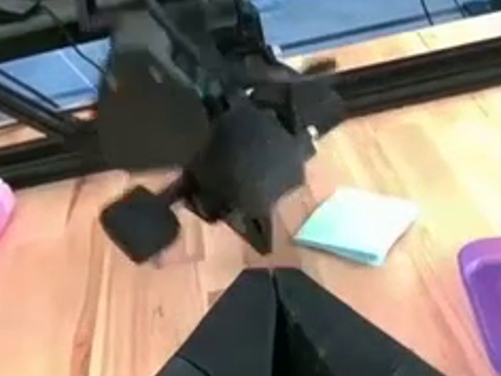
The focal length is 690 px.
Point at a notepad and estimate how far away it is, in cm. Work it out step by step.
Position in the image: (361, 219)
Edges: (317, 210), (400, 236)
Apparent span = √((400 − 317)² + (236 − 210)²) = 87 px
Physical span ≈ 7.4 cm
Distance = focal length × physical span ÷ apparent span = 690 × 7.4 ÷ 87 = 58.7 cm
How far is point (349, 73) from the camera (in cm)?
75.4
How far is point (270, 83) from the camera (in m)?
0.45
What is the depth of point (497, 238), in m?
0.50
